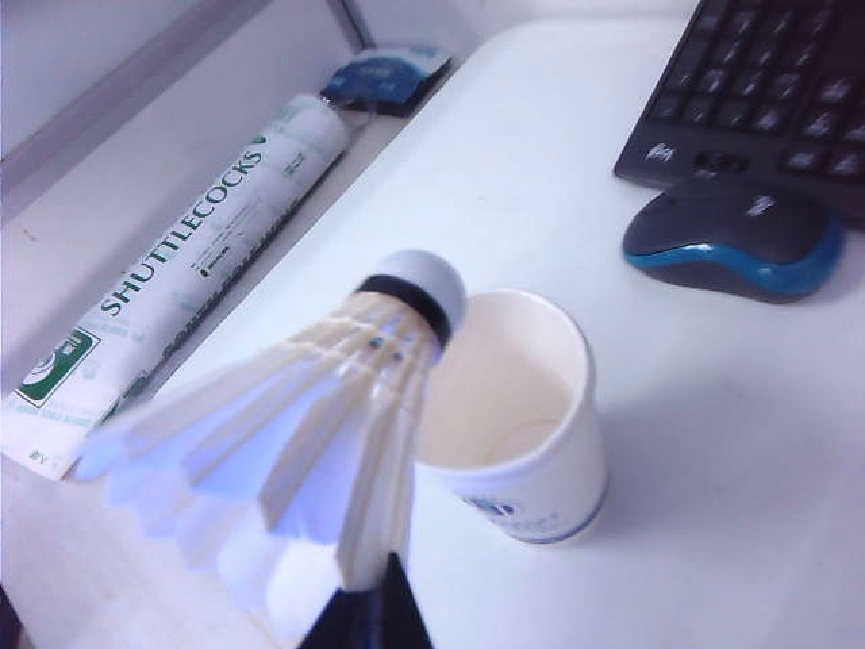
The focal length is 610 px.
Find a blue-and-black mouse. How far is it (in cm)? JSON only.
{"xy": [737, 244], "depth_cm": 26.7}
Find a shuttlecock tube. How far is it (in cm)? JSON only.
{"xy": [181, 279], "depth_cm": 49.7}
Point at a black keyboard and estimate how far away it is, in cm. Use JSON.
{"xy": [771, 95], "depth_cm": 31.5}
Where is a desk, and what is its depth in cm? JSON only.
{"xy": [704, 446], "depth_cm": 25.1}
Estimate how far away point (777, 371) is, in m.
0.26
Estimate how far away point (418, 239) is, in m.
0.41
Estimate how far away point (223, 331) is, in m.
0.42
